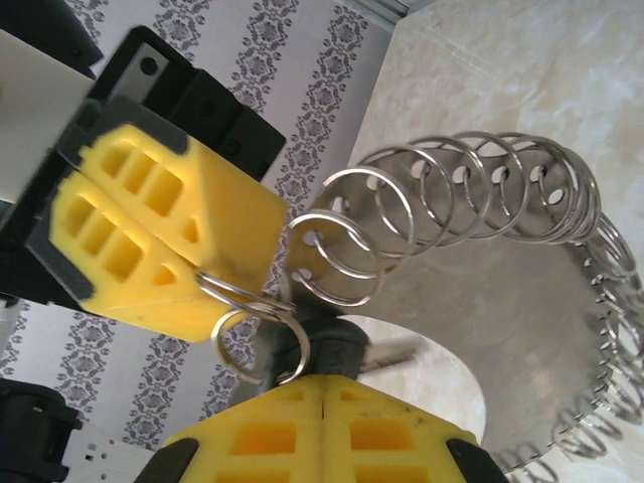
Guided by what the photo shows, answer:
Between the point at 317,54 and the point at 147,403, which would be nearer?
the point at 317,54

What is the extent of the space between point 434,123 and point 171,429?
751 mm

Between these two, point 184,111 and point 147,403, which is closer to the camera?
point 184,111

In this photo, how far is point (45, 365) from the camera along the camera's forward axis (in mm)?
686

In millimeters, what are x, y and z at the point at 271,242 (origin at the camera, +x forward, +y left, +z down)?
(102, 13, -1)

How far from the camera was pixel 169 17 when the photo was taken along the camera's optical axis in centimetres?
62.5

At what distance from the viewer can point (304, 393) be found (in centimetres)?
8.0

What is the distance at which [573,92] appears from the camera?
1.105ft

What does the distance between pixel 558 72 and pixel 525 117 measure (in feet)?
0.14

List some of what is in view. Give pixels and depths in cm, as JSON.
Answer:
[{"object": "tiny black-headed key", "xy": [329, 348], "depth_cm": 9.1}]

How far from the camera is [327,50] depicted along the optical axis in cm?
72.0

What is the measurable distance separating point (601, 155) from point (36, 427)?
0.53m

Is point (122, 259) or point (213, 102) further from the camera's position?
point (213, 102)

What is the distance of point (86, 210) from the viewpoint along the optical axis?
11.0cm

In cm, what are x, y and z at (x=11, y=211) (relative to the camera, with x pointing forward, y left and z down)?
(12.4, 9.9, -1.1)

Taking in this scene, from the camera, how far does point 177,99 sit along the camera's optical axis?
0.15m

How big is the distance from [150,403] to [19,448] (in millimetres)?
465

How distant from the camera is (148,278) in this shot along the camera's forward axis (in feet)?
0.30
